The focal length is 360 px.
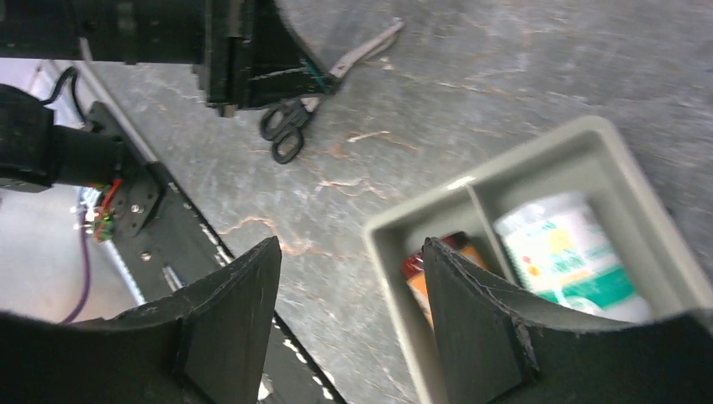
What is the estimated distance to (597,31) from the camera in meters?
0.206

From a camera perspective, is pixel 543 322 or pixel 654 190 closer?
pixel 543 322

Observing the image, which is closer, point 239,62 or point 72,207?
point 239,62

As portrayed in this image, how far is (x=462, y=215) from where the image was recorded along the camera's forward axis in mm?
233

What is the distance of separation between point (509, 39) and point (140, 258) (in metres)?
0.403

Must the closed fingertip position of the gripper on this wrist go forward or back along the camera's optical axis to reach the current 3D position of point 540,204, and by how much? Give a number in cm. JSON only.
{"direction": "forward", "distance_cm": 2.3}

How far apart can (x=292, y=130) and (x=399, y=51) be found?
10.8cm

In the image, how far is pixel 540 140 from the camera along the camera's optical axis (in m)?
0.185

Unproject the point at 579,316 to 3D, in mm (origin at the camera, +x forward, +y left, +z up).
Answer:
(71, -44, -22)

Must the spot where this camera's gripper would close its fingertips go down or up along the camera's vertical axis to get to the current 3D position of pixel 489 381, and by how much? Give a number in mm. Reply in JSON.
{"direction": "down", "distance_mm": 21}

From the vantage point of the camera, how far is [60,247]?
0.492 meters

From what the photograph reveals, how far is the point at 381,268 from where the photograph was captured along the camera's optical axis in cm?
22.1

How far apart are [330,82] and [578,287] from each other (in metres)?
0.215

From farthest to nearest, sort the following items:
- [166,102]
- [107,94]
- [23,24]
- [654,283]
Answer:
[107,94]
[166,102]
[654,283]
[23,24]

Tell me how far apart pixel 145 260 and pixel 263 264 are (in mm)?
332

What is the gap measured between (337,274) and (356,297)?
0.023 metres

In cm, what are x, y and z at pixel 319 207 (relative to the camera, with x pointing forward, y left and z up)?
(28.9, 2.8, -0.3)

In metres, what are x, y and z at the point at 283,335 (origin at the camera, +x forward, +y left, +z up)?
(0.295, 0.058, -0.108)

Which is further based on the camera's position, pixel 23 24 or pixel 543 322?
pixel 23 24

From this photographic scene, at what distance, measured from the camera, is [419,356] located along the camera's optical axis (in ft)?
0.682

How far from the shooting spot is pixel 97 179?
0.400 m

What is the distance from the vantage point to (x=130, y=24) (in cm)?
17.9

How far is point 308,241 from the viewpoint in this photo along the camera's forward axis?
0.959 feet

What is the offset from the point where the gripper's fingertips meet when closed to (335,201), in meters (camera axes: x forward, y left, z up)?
(0.133, 0.013, 0.018)

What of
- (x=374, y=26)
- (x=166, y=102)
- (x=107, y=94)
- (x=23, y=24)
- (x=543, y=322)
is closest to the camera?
(x=543, y=322)

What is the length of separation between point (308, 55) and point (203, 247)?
21.1cm

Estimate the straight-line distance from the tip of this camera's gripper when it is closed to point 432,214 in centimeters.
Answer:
9.5
